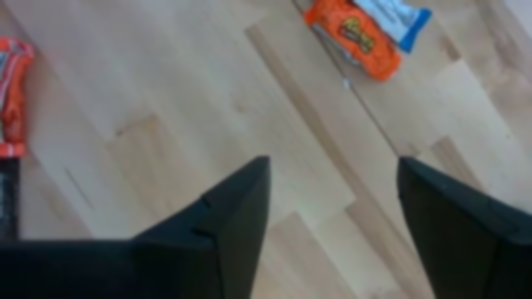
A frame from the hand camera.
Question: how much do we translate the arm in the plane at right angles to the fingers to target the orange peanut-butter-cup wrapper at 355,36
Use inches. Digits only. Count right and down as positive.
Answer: 0.8, -1.2

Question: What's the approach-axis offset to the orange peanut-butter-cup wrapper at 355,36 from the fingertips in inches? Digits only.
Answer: 5.5

